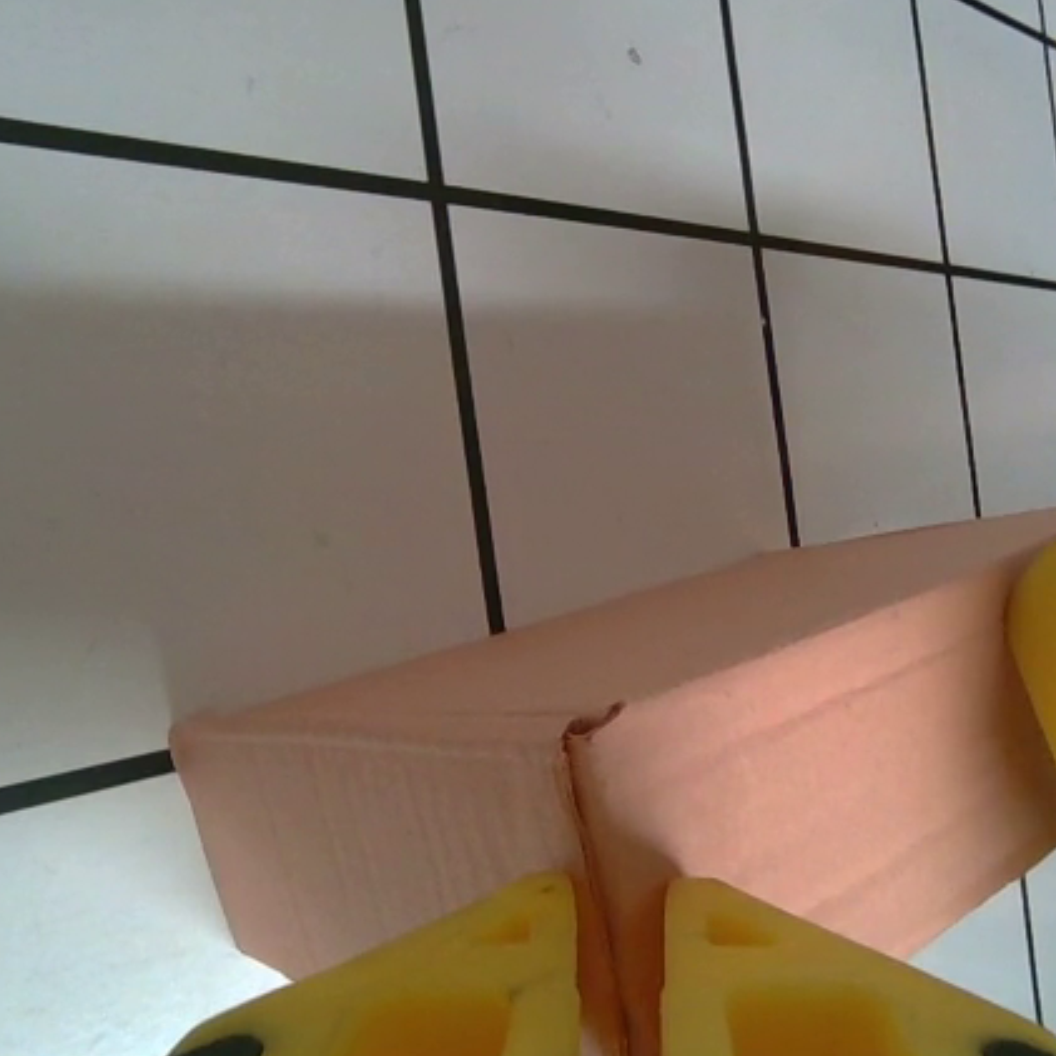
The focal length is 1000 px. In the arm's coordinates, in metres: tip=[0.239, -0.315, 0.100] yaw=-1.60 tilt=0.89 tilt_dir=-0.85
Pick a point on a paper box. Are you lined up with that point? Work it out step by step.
Paper box: at (798, 728)
Going straight down, the gripper lands at: (403, 871)
Gap right in the image ≈ 0.023 m
Gap up in the image ≈ 0.019 m
Image right, in the arm's axes = (cos(yaw), sin(yaw)) = (cos(-1.60), sin(-1.60)) = (-0.029, -1.000)
Image up, in the arm's axes = (-sin(yaw), cos(yaw)) = (1.000, -0.029)
Move = gap right × image right + gap up × image up = 0.023 × (-0.029, -1.000) + 0.019 × (1.000, -0.029) = (0.018, -0.024) m
Target = tip + move = (0.239, -0.315) + (0.018, -0.024) = (0.257, -0.339) m
Length of the move = √(0.018² + (-0.024)²) = 0.030 m
Lined up (within 0.02 m)? 0.030 ≥ 0.02, so no
